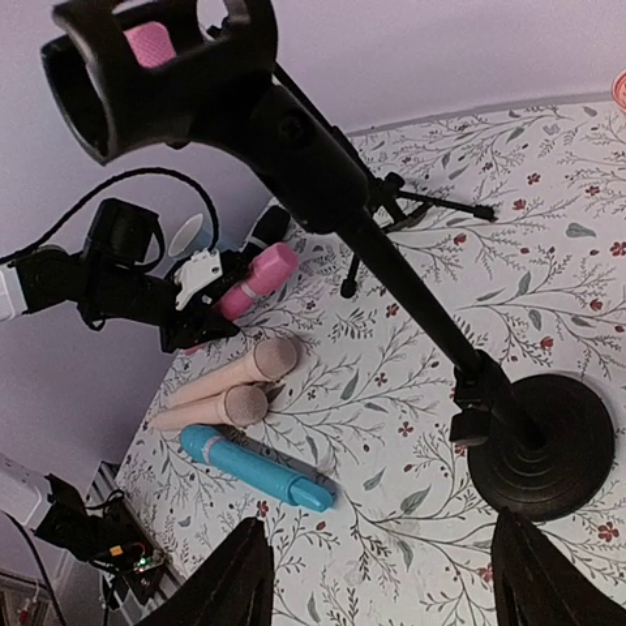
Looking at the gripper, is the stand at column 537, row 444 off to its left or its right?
right
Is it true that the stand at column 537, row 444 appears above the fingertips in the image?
yes
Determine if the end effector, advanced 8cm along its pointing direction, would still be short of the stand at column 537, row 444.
yes
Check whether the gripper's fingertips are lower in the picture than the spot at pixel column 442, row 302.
yes
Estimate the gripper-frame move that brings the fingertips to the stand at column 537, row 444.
11.2cm to the right, 11.8cm down and 15.6cm forward
